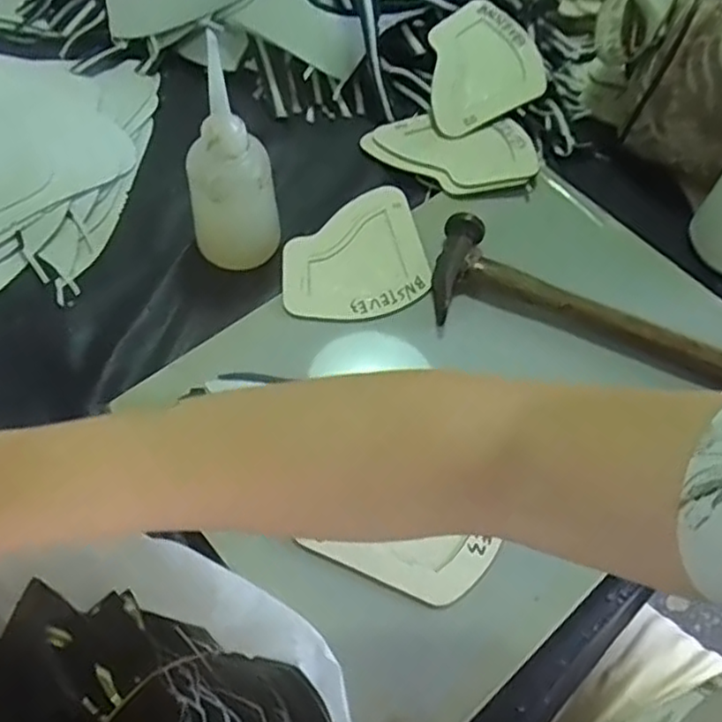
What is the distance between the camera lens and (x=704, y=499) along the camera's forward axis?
0.221 meters

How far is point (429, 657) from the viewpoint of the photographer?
15.27 inches

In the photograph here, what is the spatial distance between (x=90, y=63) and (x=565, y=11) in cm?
48.7

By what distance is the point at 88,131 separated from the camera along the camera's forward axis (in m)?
0.571

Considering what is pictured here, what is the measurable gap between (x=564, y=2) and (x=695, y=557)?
2.206ft

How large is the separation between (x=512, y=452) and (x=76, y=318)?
37.0 cm

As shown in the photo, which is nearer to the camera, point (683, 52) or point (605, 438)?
point (605, 438)

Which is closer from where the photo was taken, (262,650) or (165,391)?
(262,650)

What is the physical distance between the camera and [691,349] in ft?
1.590

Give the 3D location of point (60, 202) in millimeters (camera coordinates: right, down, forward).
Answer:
(-237, -125, 537)

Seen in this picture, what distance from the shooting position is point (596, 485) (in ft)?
0.820

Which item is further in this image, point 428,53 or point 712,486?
point 428,53

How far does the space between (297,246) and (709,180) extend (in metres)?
0.387

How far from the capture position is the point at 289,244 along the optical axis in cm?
52.3

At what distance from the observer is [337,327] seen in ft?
1.606

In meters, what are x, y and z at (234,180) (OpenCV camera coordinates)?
(-0.086, -0.123, 0.465)

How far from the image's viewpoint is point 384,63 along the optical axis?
634 mm

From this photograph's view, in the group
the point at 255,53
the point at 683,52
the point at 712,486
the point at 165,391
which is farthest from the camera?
the point at 255,53

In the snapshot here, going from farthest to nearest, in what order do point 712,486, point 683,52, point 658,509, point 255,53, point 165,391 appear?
point 255,53
point 683,52
point 165,391
point 658,509
point 712,486

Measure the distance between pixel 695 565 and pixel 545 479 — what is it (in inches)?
2.23

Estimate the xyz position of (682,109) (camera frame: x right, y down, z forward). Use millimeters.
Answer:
(275, -215, 582)

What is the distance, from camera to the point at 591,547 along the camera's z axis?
0.262 metres

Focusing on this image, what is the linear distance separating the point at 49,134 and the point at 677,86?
52.6cm
